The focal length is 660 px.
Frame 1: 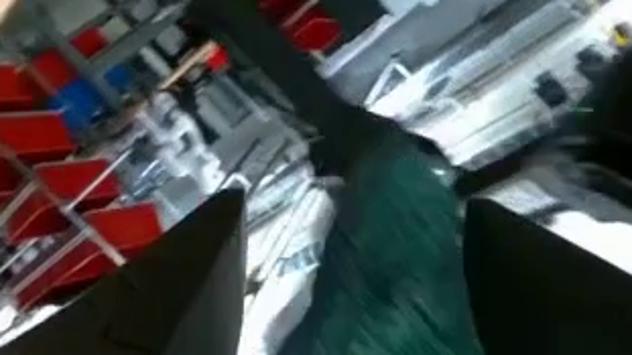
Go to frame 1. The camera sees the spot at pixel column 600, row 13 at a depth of fifteen feet.
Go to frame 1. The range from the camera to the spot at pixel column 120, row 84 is eleven feet.
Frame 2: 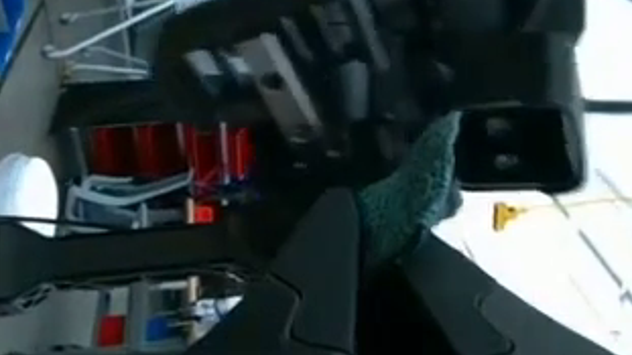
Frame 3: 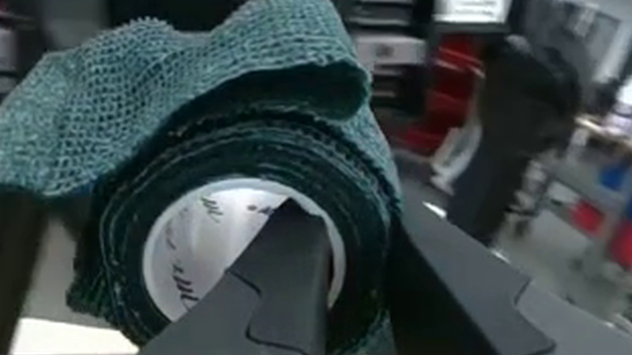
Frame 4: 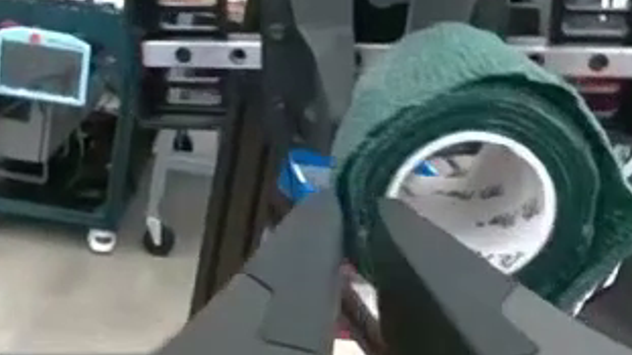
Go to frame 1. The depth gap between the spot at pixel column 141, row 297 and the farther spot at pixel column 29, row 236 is ten feet.
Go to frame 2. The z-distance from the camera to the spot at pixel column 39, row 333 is twelve feet.
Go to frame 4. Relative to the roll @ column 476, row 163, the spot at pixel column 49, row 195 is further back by seven feet.
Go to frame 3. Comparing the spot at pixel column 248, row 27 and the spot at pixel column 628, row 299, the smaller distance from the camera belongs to the spot at pixel column 248, row 27.
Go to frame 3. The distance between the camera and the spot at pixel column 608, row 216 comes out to eleven feet.
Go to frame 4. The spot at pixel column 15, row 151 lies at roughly eight feet from the camera.
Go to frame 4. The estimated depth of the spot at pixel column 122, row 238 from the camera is eight feet.
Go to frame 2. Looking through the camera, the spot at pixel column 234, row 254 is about two feet away.
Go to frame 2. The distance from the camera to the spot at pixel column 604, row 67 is eleven feet.
